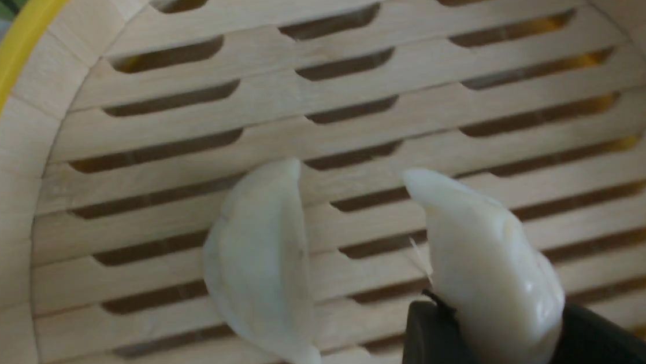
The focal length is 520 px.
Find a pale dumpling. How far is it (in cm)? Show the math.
Pixel: (255, 250)
Endpoints: (204, 279), (308, 268)
Size in the image = sqrt((308 - 204)^2 + (279 - 268)^2) = 105 px
True size: about 3.1 cm
Distance from the camera = focal length * true size / size in the image = 520 * 3.1 / 105 = 15.4 cm
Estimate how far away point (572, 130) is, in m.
0.17
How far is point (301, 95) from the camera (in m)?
0.17
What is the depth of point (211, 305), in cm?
15.6
